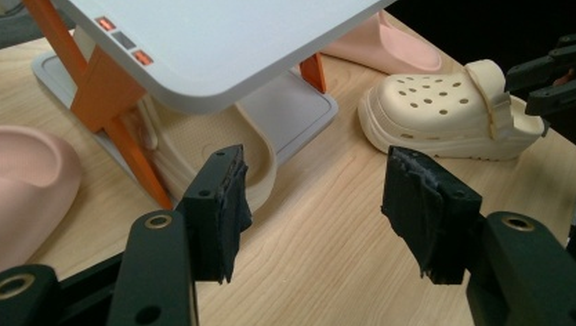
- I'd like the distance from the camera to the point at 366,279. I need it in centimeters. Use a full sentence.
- From the viewpoint of this photo, the point at 366,279 is 28.1 centimeters away.
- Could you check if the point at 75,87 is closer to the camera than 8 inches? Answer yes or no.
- no
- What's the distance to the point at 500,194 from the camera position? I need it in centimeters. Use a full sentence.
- The camera sees the point at 500,194 at a depth of 38.4 centimeters.
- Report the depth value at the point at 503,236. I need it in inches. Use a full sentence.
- Seen from the camera, the point at 503,236 lies at a depth of 2.5 inches.
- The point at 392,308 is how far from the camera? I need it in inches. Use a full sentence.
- The point at 392,308 is at a depth of 10.7 inches.
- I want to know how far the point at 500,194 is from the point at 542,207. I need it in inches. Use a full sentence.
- In the real scene, the point at 500,194 and the point at 542,207 are separated by 2.4 inches, point to point.
